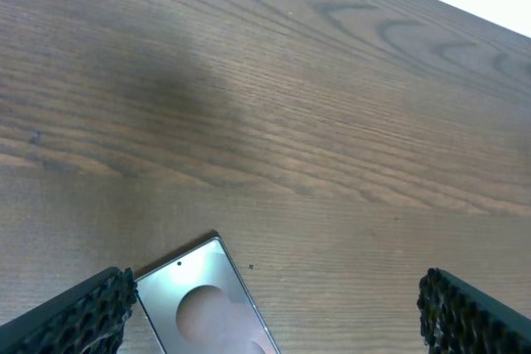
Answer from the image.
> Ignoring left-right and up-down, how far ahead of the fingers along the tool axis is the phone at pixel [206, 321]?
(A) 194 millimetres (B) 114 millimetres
(B)
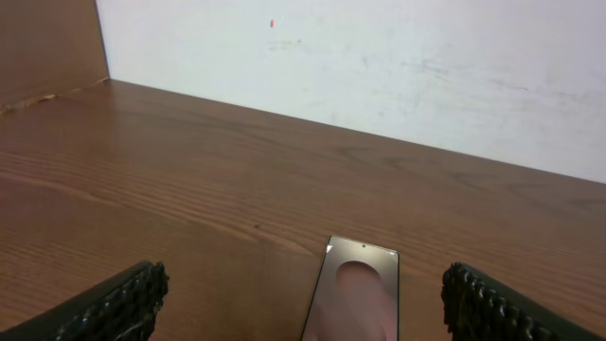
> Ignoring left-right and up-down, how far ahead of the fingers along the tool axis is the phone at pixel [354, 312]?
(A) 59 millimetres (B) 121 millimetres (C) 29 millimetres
(B)
